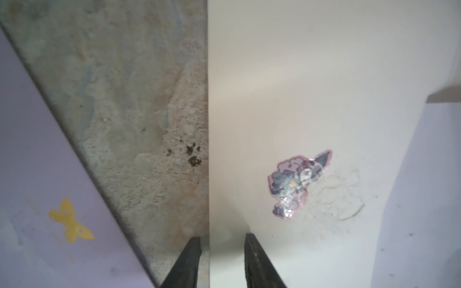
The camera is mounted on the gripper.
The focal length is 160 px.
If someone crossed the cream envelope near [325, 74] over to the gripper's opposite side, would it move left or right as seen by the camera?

left

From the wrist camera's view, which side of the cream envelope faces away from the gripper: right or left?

right

